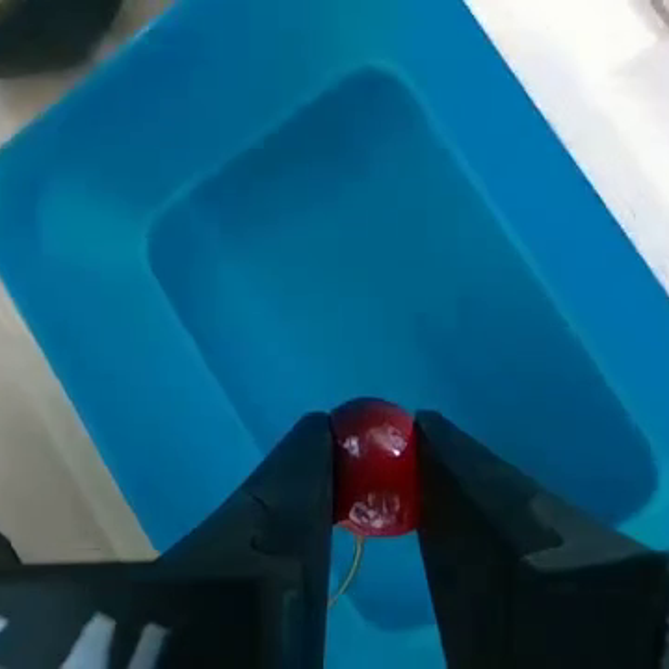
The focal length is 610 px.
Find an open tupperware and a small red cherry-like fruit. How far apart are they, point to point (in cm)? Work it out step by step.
Open tupperware: pixel (274, 244), depth ≈ 20.3 cm
Small red cherry-like fruit: pixel (374, 467), depth ≈ 9.6 cm
Offset across the image ≈ 5.7 cm
Depth offset = 20.3 - 9.6 = 10.7 cm
Total distance = √(offset across the image² + depth offset²) = √(5.7² + 10.7²) = 12.1 cm
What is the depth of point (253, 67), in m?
0.171
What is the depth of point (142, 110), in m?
0.163
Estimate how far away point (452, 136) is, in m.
0.189
